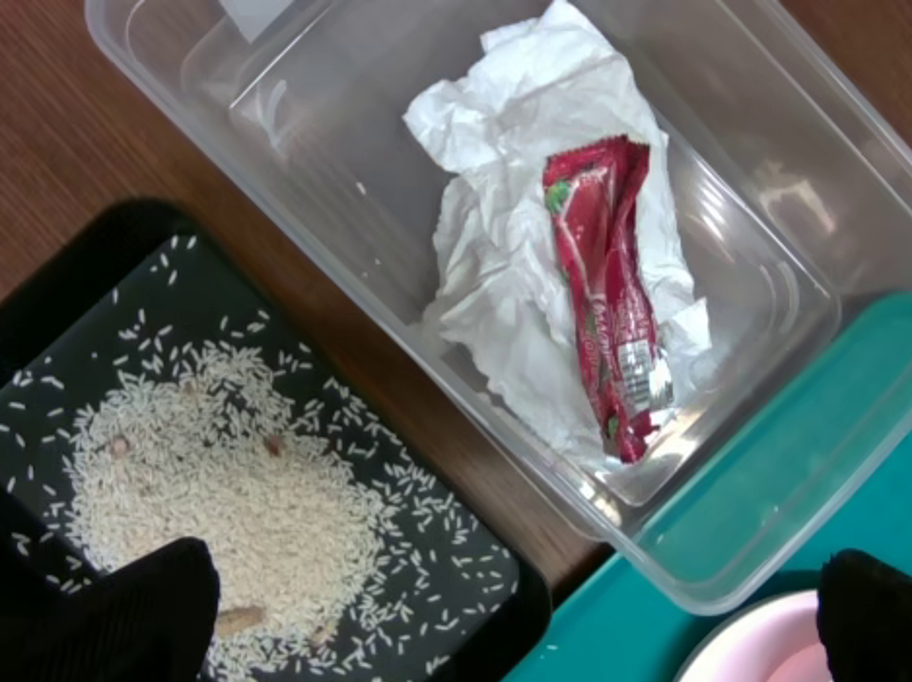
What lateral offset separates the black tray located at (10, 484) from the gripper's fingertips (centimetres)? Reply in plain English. To be in line with the black tray located at (10, 484), the fingertips should slide 24.3 centimetres to the left.
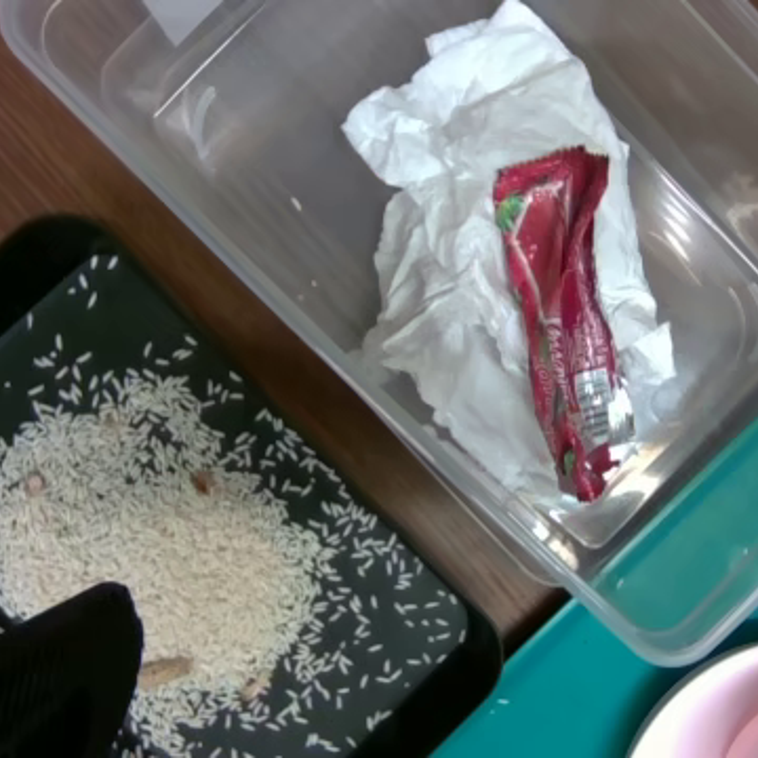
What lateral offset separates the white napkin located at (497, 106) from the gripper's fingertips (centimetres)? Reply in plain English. To be in line with the white napkin located at (497, 106), the fingertips should slide 1.2 centimetres to the right.
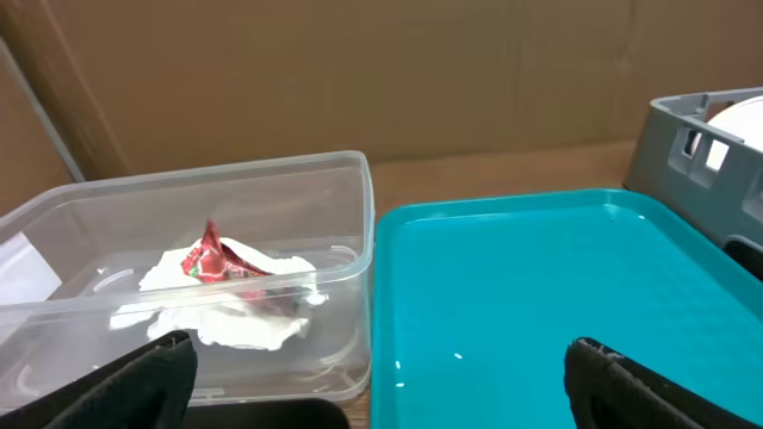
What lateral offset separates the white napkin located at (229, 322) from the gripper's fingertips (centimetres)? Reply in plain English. To be in line with the white napkin located at (229, 322), the fingertips should slide 10.4 centimetres to the left.
